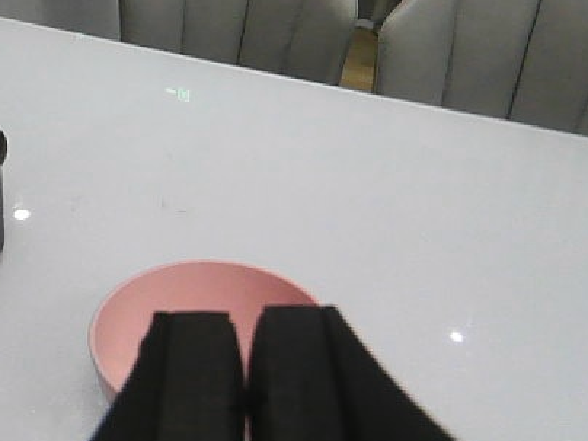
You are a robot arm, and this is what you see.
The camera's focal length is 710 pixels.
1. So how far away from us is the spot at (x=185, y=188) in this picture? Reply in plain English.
The camera is separated from the spot at (x=185, y=188) by 64.4 cm.
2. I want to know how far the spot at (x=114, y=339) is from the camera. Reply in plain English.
The distance between the camera and the spot at (x=114, y=339) comes out to 39.6 cm.
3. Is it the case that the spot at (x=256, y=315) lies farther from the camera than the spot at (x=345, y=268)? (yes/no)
no
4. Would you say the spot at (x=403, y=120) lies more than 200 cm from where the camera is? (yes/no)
no
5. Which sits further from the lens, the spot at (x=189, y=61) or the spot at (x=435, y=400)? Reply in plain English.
In this photo, of the spot at (x=435, y=400) and the spot at (x=189, y=61), the more distant one is the spot at (x=189, y=61).
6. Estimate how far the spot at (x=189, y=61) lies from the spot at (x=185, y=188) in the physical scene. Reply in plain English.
The direct distance between the spot at (x=185, y=188) and the spot at (x=189, y=61) works out to 36.7 cm.
